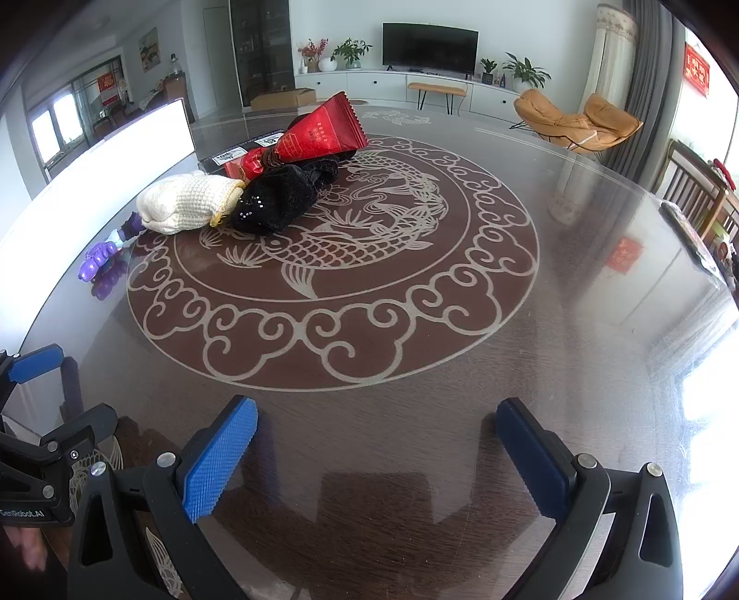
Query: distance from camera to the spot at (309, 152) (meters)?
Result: About 0.170m.
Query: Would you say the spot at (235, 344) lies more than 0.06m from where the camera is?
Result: yes
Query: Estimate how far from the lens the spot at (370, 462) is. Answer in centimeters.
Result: 10.3cm or so.
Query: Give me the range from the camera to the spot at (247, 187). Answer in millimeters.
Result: Estimated at 173mm.
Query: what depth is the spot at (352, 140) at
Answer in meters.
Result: 0.164m or so.
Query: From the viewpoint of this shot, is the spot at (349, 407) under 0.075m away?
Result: no
